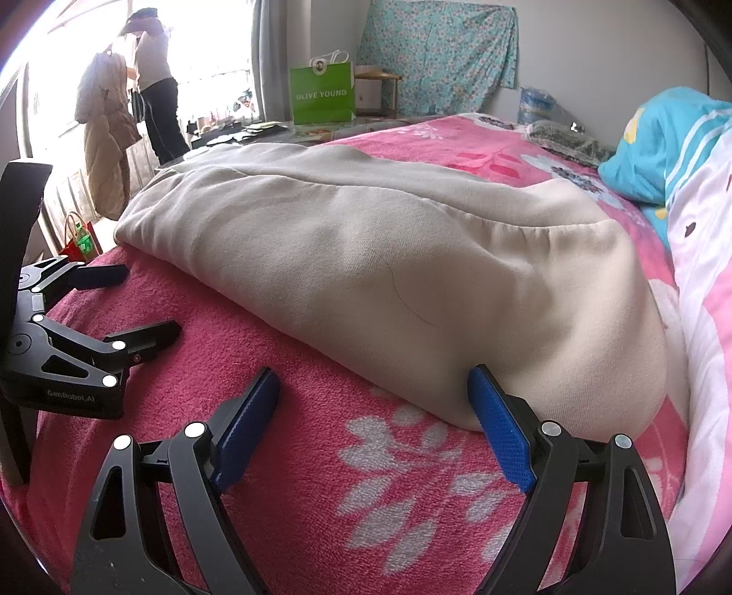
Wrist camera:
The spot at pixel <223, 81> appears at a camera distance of 316.7 centimeters.
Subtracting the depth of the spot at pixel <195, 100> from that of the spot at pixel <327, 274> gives -275.3 centimeters.
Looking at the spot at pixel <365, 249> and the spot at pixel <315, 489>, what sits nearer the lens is the spot at pixel <315, 489>.
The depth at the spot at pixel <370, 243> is 14.6 centimeters.
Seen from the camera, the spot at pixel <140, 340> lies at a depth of 14.7 centimeters.
